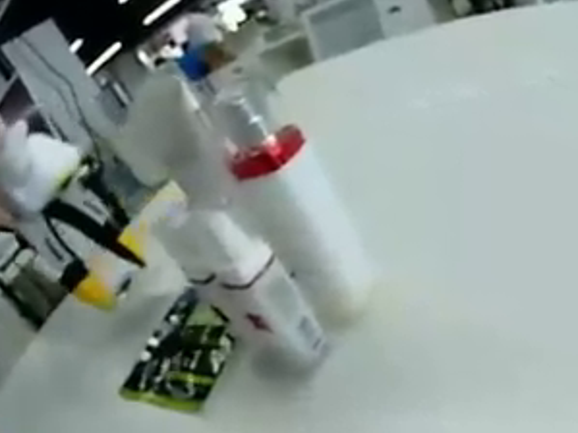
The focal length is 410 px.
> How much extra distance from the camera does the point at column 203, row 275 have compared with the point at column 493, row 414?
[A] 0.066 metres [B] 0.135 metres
A
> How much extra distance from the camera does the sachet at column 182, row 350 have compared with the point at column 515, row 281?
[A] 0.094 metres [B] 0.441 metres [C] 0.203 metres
A
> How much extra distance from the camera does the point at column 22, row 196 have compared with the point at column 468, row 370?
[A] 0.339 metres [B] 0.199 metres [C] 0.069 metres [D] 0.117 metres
D
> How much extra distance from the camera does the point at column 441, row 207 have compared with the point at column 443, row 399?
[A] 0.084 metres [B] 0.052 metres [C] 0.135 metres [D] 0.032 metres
C
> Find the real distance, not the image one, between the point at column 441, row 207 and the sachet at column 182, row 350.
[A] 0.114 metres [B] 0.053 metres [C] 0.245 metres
C
